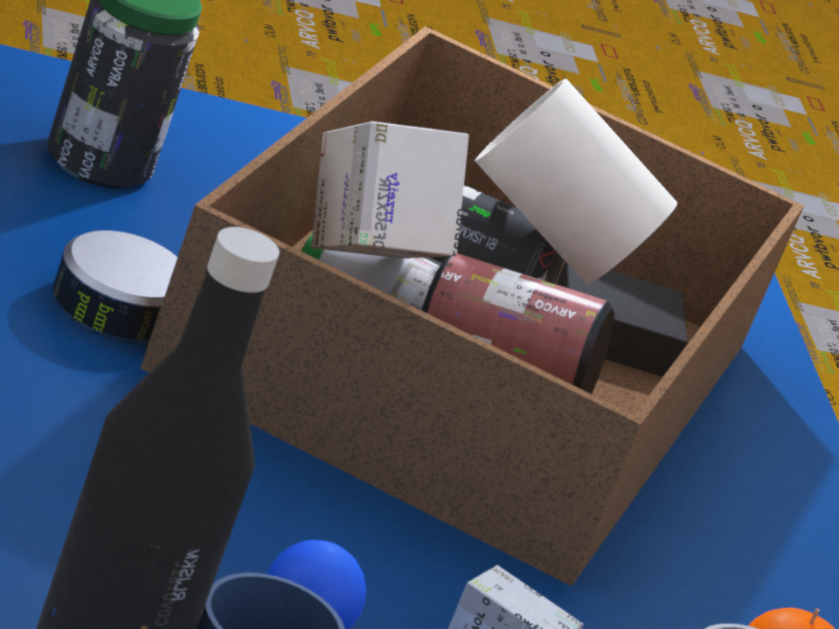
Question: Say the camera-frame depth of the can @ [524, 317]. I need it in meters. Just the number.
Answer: 1.89

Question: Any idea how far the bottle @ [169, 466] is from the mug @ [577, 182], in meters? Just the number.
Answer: 0.59

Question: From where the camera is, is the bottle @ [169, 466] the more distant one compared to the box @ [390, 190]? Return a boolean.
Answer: False

